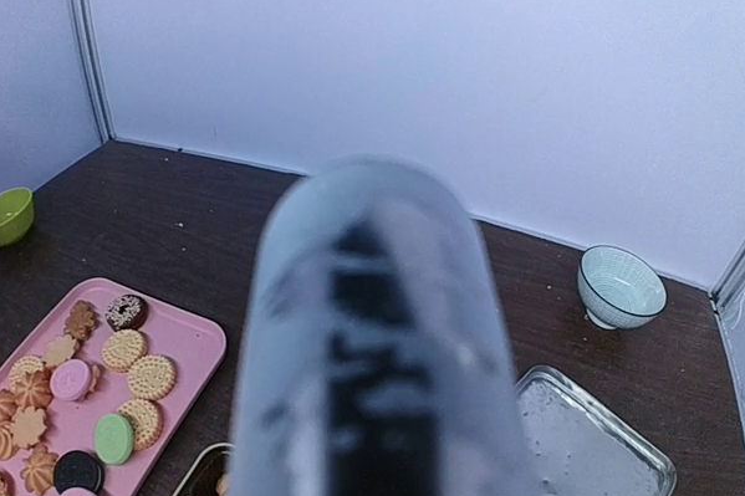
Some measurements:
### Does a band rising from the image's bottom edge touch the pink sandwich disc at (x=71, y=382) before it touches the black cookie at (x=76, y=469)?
No.

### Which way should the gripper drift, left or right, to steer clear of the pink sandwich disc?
Right.

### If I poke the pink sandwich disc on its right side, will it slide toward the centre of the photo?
No.

